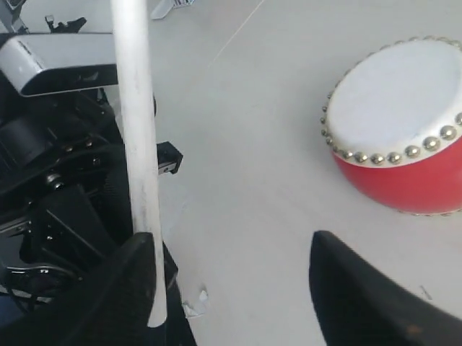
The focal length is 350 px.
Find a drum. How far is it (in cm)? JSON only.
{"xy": [400, 114], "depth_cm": 24.7}
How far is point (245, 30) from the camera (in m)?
0.740
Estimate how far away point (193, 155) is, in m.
0.618
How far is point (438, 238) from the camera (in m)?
0.298
